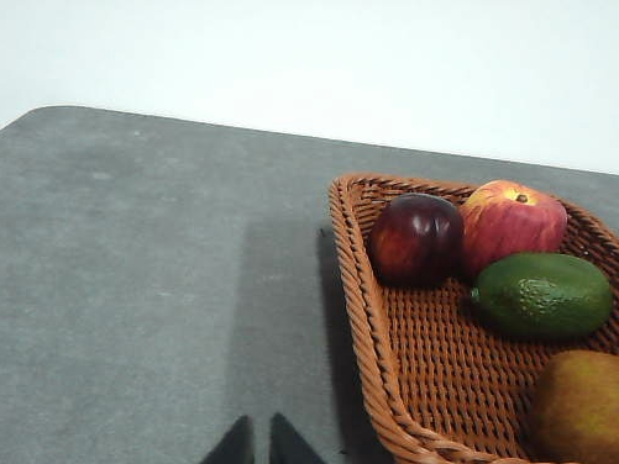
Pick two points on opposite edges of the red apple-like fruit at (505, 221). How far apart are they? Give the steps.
Real size: about 6.6 cm
Opposite edges: (463, 235), (561, 205)
Apparent size = sqrt((561 - 463)^2 + (235 - 205)^2) = 102 px
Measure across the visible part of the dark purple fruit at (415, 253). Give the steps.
Real size: about 6.3 cm
Opposite edges: (415, 194), (415, 286)
Apparent size = 286 - 194 = 92 px
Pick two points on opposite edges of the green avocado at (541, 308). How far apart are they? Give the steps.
Real size: about 5.3 cm
Opposite edges: (541, 253), (541, 339)
Apparent size = 339 - 253 = 86 px
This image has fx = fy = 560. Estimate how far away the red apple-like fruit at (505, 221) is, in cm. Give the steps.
Distance = focal length * real size / apparent size = 560 * 6.6 / 102 = 36.2 cm
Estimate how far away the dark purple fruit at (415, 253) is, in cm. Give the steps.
Distance = focal length * real size / apparent size = 560 * 6.3 / 92 = 38.3 cm
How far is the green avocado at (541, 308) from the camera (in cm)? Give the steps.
Distance = focal length * real size / apparent size = 560 * 5.3 / 86 = 34.5 cm
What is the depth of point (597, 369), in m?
0.263
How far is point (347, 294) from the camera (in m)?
0.291
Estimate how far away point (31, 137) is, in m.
0.597
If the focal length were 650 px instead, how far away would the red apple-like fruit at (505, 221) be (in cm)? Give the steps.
Distance = focal length * real size / apparent size = 650 * 6.6 / 102 = 42.1 cm
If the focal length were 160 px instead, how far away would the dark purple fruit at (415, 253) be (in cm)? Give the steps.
Distance = focal length * real size / apparent size = 160 * 6.3 / 92 = 11.0 cm
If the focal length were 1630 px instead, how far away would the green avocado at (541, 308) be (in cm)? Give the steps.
Distance = focal length * real size / apparent size = 1630 * 5.3 / 86 = 100.5 cm
